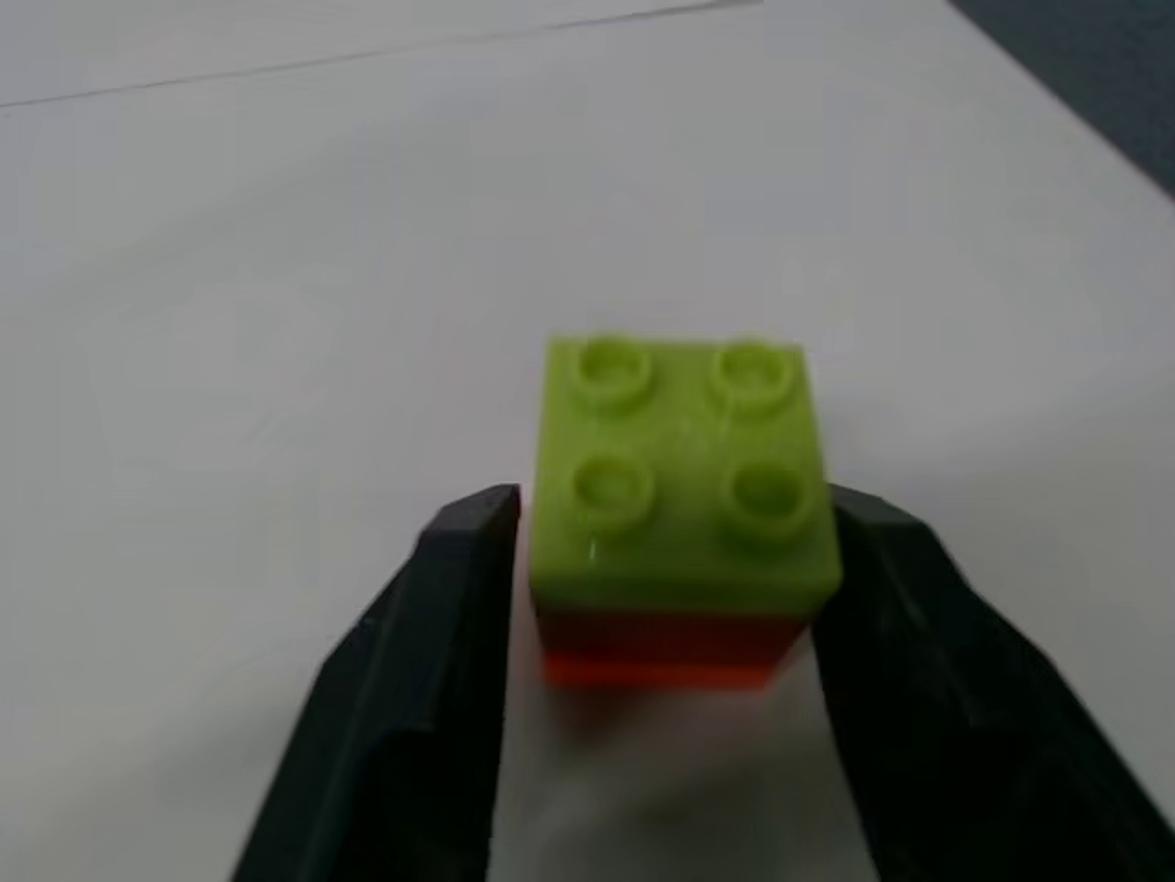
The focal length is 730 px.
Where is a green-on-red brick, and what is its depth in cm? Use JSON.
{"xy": [678, 462], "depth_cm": 7.9}
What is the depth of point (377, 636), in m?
0.065
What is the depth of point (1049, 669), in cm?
6.4
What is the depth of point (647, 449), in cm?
8.0
